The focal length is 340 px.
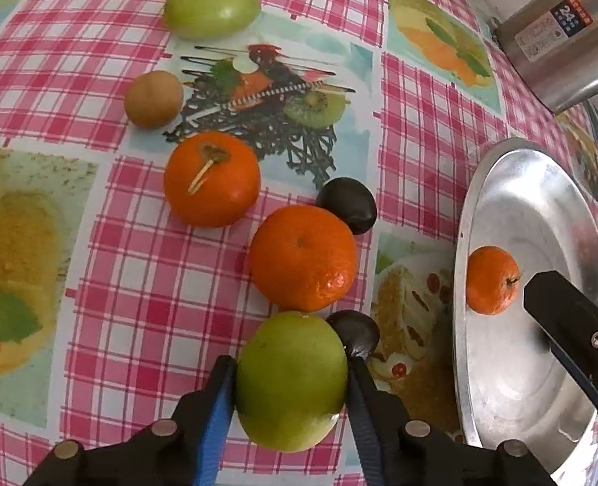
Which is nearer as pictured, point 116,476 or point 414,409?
point 116,476

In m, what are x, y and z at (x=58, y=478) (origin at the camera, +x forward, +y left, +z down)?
(0.045, 0.052, 0.050)

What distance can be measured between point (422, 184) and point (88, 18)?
22.0cm

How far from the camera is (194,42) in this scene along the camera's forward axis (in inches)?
6.08

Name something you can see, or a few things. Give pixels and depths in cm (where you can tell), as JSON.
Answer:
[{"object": "dark plum", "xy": [355, 333], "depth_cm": 12.6}, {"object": "bench", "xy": [6, 72]}, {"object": "green fruit", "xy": [291, 380], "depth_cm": 9.5}]

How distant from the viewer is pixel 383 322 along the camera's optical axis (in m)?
0.154

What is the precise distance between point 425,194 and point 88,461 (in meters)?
0.192

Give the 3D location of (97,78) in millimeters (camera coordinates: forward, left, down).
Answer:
(133, 99, -86)

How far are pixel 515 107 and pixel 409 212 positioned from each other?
19.0cm

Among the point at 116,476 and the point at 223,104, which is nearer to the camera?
the point at 116,476

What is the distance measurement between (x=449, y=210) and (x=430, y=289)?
5.0 cm

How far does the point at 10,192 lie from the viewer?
10.9 cm

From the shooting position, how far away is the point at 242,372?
0.102m

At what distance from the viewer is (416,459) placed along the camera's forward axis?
2.52 inches

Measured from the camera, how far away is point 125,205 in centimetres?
12.7

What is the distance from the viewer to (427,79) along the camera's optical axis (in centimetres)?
20.7

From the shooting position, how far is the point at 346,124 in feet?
0.563

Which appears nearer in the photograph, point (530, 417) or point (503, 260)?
point (503, 260)
